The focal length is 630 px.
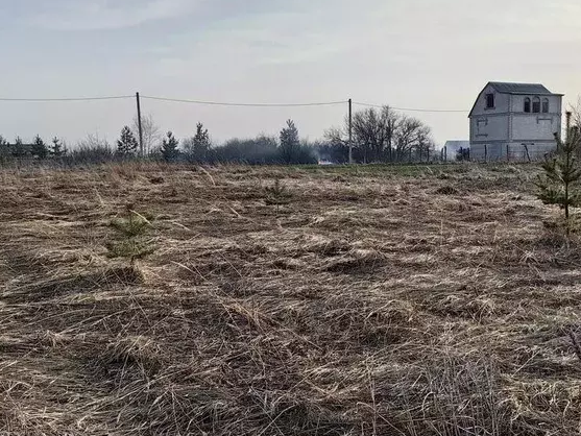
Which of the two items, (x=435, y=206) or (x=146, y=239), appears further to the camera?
(x=435, y=206)

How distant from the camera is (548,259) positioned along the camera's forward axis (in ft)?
20.6

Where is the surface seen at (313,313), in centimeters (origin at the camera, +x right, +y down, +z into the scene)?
(17, 69, 457)

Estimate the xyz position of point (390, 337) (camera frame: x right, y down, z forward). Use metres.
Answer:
(0.65, 0.78, 4.04)

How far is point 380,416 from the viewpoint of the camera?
2939 millimetres

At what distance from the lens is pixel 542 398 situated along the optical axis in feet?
9.99

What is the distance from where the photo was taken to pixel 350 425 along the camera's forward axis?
290cm

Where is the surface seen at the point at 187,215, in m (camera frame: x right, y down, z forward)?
(-1.44, -0.02, 9.20)

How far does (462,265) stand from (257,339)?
9.10 ft

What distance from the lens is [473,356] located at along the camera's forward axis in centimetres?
362

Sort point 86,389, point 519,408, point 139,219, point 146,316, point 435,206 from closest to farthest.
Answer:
point 519,408 → point 86,389 → point 146,316 → point 139,219 → point 435,206

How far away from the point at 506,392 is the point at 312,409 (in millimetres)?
994

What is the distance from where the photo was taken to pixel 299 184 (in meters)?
13.8

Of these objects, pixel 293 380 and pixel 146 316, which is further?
pixel 146 316

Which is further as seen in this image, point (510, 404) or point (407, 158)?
point (407, 158)

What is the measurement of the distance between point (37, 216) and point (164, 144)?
600 inches

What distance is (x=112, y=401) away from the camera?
3.31 meters

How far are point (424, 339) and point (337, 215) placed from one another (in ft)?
17.1

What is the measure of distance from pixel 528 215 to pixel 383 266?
14.9 ft

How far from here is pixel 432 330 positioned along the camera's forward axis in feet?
13.6

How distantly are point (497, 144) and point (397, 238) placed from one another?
48.0 metres

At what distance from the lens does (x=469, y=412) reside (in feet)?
9.55

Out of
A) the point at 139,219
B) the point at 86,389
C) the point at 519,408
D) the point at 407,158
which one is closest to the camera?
the point at 519,408
